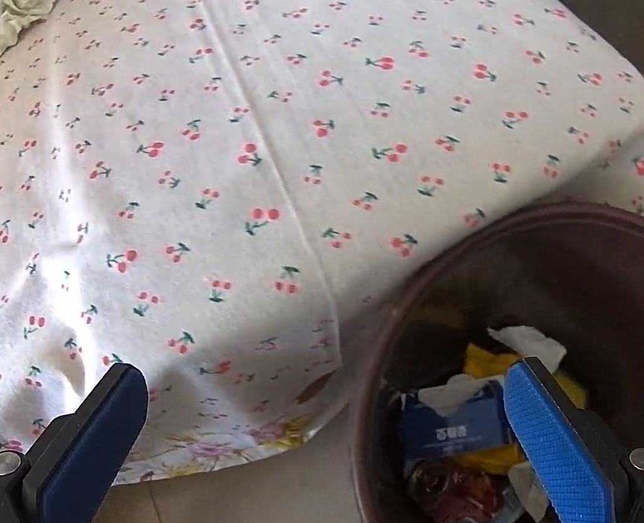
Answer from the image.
Depth estimate for point (344, 295), please. Report lengths in mm. Just the number. 210
How much farther off is point (551, 404) than point (36, 466), in mm? Just the number. 22
Say the depth of point (463, 429). Report lengths in mm. Just the number. 377
